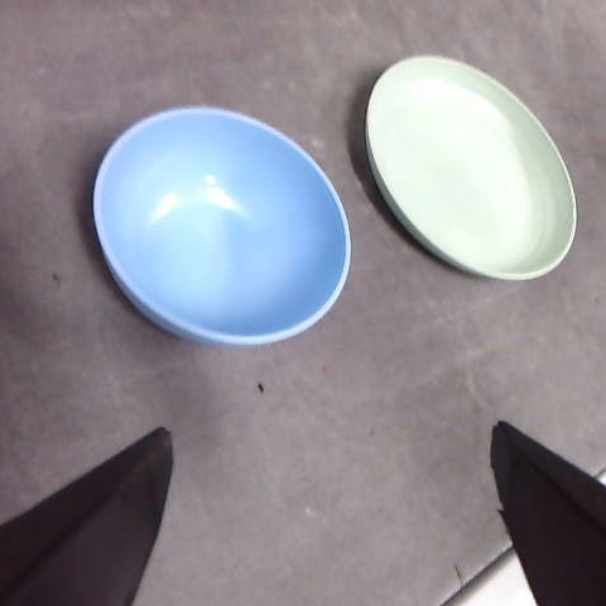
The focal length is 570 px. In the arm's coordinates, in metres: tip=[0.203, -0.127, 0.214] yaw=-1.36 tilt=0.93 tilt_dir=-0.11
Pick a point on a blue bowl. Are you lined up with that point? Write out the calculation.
Blue bowl: at (221, 222)
Going straight down, the gripper lands at: (182, 545)
Offset right in the image ≈ -0.004 m
Offset up in the image ≈ 0.179 m
Image right, in the arm's axes = (cos(yaw), sin(yaw)) = (cos(-1.36), sin(-1.36)) = (0.209, -0.978)
Image up, in the arm's axes = (-sin(yaw), cos(yaw)) = (0.978, 0.209)
Move = offset right × image right + offset up × image up = -0.004 × (0.209, -0.978) + 0.179 × (0.978, 0.209) = (0.174, 0.041) m
New position = tip + move = (0.203, -0.127) + (0.174, 0.041) = (0.377, -0.086) m
Distance to move = √(0.174² + 0.041²) = 0.179 m
Lined up (within 0.02 m)? 0.179 ≥ 0.02, so no
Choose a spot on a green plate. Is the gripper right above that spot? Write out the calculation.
Green plate: at (470, 163)
Going straight down, the gripper lands at: (182, 545)
Offset right in the image ≈ 0.199 m
Offset up in the image ≈ 0.306 m
Image right, in the arm's axes = (cos(yaw), sin(yaw)) = (cos(-1.36), sin(-1.36)) = (0.209, -0.978)
Image up, in the arm's axes = (-sin(yaw), cos(yaw)) = (0.978, 0.209)
Move = offset right × image right + offset up × image up = 0.199 × (0.209, -0.978) + 0.306 × (0.978, 0.209) = (0.341, -0.131) m
New position = tip + move = (0.203, -0.127) + (0.341, -0.131) = (0.544, -0.258) m
Distance to move = √(0.341² + (-0.131)²) = 0.365 m
Lined up (within 0.02 m)? 0.365 ≥ 0.02, so no
